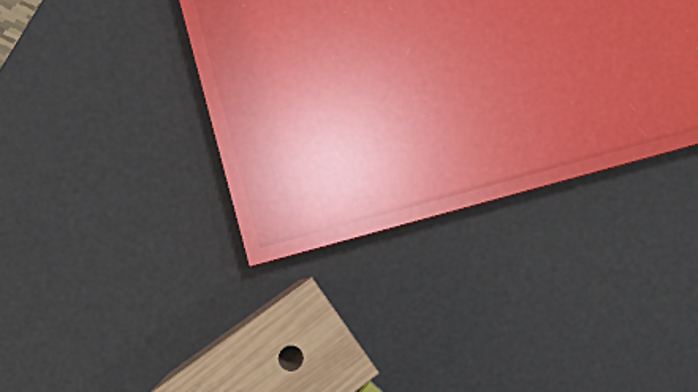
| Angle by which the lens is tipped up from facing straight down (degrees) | 12 deg |
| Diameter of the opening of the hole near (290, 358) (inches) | 0.3in |
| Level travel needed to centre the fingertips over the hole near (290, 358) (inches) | 1.5in |
